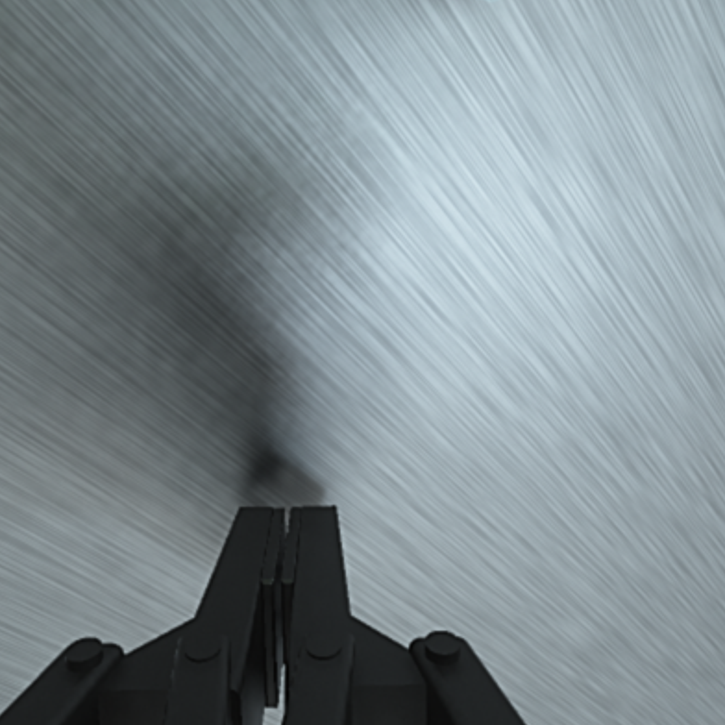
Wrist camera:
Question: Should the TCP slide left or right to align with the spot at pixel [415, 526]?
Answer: right

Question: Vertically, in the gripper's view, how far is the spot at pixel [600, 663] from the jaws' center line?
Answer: down 55 mm

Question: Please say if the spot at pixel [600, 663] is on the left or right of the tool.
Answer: right

